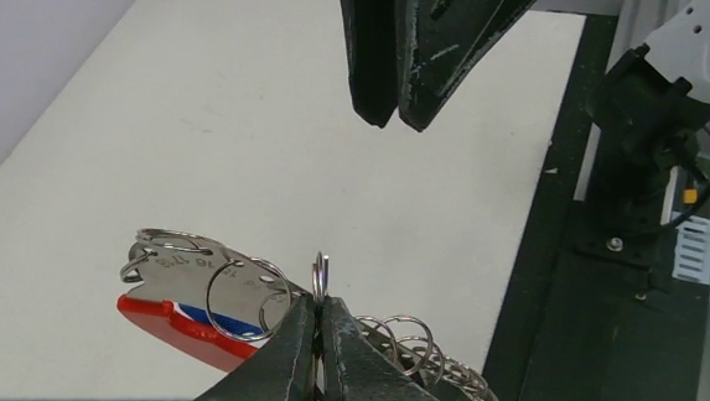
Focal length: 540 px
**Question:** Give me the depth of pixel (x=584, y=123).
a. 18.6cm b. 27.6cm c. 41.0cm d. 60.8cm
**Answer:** d. 60.8cm

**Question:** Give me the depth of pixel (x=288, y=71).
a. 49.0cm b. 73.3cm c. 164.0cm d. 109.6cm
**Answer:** b. 73.3cm

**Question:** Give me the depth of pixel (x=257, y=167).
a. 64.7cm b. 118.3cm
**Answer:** a. 64.7cm

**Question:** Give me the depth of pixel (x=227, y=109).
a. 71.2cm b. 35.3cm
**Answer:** a. 71.2cm

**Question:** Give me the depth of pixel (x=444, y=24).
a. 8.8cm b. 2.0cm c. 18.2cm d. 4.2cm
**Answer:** c. 18.2cm

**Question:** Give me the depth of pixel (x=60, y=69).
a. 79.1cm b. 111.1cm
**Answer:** a. 79.1cm

